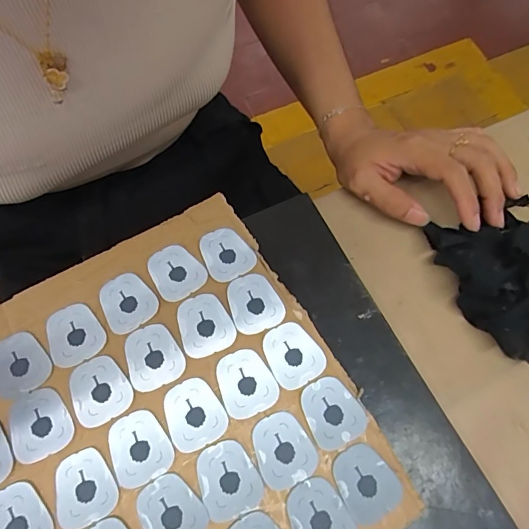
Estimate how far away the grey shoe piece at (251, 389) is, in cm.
25.8
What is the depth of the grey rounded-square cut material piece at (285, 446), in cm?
24.6
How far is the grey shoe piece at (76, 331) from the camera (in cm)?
27.2
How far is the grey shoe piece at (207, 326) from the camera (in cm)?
27.2
